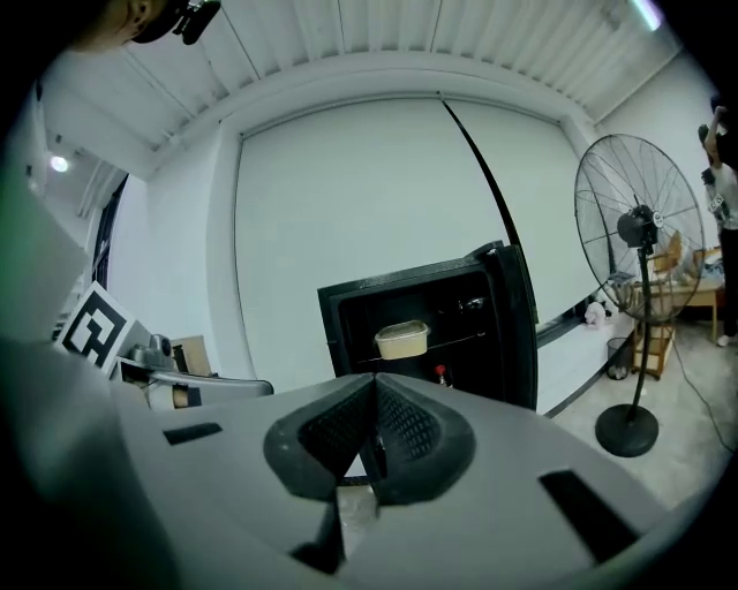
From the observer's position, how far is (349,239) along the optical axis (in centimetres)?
93.1

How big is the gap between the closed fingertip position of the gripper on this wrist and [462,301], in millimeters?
360

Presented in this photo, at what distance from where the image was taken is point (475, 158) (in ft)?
3.09

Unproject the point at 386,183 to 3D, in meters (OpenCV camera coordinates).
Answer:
(0.088, -0.649, 0.946)

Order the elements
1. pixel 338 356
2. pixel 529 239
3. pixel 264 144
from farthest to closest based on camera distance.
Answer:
1. pixel 264 144
2. pixel 529 239
3. pixel 338 356

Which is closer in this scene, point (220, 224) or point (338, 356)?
point (338, 356)

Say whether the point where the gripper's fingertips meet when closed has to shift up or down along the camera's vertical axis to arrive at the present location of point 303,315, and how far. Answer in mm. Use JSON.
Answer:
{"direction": "down", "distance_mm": 76}

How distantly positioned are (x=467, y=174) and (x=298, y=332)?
4.721ft

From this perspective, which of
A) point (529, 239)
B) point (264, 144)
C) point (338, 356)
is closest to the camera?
point (338, 356)

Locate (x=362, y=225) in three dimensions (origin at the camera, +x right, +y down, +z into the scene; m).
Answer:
(-0.054, -0.371, 0.933)

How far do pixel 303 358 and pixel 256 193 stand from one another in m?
1.15

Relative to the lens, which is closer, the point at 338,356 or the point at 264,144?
the point at 338,356

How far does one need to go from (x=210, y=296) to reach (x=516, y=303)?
126.9 cm

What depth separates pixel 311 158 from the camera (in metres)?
0.98

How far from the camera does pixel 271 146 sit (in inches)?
39.90

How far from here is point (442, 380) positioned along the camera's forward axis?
48.1cm

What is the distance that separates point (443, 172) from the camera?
0.94 m

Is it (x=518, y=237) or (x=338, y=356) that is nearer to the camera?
(x=338, y=356)

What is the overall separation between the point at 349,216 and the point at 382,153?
1.674 feet

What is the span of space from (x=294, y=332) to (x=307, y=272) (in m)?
0.34

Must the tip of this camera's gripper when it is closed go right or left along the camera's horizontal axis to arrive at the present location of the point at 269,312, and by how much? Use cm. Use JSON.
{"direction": "left", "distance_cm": 59.2}

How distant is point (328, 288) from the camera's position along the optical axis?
1.121 feet

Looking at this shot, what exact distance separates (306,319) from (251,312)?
36.9cm

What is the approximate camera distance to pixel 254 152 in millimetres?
1019

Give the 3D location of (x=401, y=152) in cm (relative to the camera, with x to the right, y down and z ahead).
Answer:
(19.5, -91.7, 96.0)

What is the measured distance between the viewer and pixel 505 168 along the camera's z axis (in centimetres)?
92.5

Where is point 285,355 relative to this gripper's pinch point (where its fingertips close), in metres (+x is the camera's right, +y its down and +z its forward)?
(-0.489, 0.312, 0.795)
